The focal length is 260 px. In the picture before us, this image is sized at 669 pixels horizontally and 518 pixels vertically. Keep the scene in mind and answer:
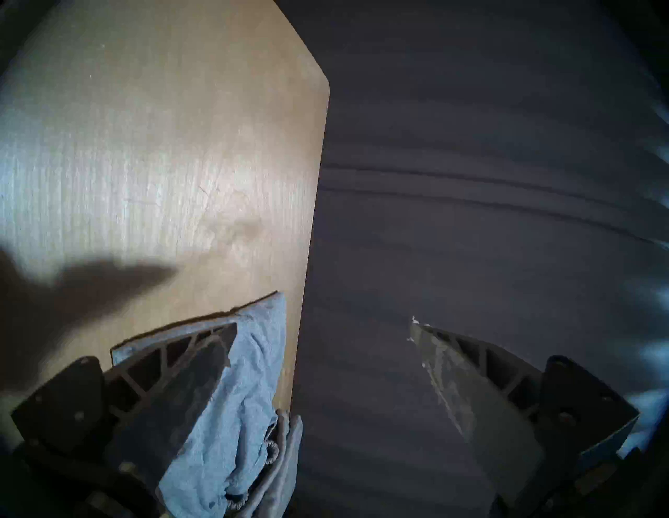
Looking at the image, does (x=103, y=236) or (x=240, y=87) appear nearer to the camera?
(x=103, y=236)

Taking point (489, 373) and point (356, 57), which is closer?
point (489, 373)

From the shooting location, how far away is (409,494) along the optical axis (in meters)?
0.90

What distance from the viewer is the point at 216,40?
0.587 ft

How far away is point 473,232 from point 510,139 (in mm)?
337

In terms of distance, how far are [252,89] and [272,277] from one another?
220mm

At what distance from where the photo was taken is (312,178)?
1.321 ft

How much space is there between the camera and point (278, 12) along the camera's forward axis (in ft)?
0.79

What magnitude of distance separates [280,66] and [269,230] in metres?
0.19

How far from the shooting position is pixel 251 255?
0.29 metres

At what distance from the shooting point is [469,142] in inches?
31.24

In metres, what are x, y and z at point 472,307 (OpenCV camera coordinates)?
(0.484, 0.170, 0.825)

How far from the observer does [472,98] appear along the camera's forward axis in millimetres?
776

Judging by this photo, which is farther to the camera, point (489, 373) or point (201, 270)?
point (201, 270)

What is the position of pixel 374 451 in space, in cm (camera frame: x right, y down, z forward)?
(18.3, 78.4, 93.9)

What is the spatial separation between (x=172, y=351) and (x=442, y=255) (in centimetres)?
88.6

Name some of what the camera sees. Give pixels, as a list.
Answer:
- light grey pants (247, 396)

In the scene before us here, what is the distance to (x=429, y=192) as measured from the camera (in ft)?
2.77
